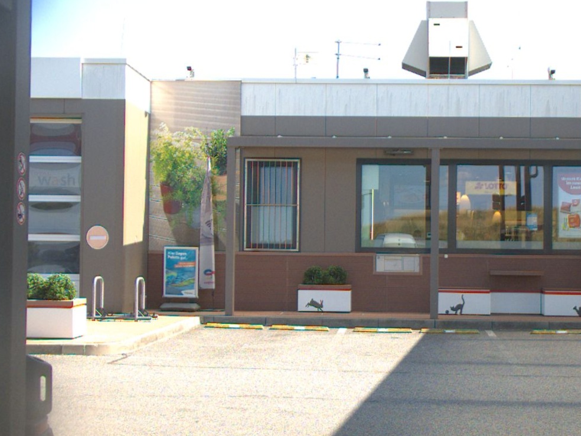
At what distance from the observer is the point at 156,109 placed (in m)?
19.1

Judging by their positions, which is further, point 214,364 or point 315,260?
point 315,260

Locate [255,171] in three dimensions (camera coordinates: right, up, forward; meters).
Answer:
(-0.79, 0.99, 21.65)

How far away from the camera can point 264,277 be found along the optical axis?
18751mm

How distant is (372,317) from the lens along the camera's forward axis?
16.9m

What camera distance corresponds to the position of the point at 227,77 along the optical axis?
62.3 ft

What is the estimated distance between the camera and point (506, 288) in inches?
715

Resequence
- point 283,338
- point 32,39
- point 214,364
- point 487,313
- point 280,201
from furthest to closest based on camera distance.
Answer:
point 280,201 > point 487,313 > point 283,338 > point 214,364 > point 32,39

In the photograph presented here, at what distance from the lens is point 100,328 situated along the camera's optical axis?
14.4 m

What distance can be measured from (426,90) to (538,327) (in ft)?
16.4

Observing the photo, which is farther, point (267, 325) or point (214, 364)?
point (267, 325)

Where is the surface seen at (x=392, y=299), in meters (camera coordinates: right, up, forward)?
(1.99, -1.51, 18.41)

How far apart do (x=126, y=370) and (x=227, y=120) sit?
28.1ft

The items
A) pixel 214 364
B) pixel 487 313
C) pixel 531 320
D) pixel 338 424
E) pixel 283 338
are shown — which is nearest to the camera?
pixel 338 424

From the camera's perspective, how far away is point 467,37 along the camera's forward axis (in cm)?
2073

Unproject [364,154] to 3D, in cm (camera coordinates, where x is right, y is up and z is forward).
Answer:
(145, 118, 1869)

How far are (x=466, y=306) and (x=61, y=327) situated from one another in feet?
26.2

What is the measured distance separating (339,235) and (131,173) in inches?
163

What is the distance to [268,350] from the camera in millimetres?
13272

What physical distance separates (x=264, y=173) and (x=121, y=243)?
5.16m

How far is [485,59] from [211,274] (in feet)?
25.2

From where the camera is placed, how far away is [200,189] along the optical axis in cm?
1897

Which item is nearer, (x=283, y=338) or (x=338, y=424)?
(x=338, y=424)
